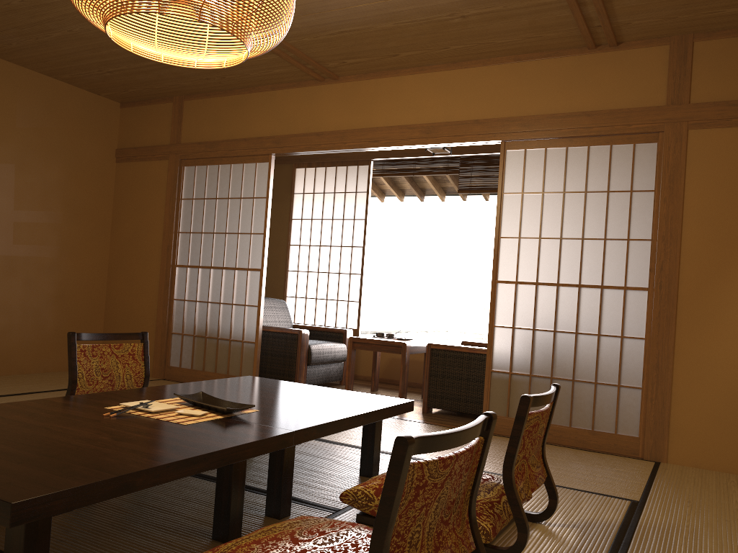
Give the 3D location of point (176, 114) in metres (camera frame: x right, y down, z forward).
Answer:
(-1.70, -1.55, 5.65)

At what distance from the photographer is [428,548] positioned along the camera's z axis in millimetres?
1450

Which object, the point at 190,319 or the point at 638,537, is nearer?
the point at 638,537

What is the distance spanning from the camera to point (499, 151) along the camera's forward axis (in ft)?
19.6

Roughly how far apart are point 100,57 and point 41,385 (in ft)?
8.25

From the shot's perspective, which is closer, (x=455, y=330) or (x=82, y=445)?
(x=82, y=445)

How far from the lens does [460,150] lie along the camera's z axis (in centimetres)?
616

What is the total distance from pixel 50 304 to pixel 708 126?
5.14m

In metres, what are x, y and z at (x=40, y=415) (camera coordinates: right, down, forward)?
(-1.09, 0.42, 2.13)

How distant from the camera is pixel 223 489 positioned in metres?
2.08

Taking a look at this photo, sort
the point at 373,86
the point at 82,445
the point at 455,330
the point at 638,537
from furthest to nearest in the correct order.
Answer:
the point at 455,330
the point at 373,86
the point at 638,537
the point at 82,445

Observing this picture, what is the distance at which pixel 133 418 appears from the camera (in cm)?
218

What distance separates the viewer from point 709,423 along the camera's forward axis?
359 centimetres

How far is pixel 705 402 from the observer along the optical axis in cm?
361

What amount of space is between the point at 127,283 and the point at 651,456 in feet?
14.8

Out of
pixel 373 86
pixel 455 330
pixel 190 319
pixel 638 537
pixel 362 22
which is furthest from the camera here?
pixel 455 330

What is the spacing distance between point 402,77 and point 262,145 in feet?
4.21

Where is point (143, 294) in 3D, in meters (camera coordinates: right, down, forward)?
(-2.03, 0.04, 5.75)

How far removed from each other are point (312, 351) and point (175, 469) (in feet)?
12.4

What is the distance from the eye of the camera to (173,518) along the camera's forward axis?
7.41 ft

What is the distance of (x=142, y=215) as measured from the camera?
5.80m

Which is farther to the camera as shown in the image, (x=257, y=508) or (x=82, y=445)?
(x=257, y=508)

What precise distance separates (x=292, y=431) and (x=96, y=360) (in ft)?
5.69
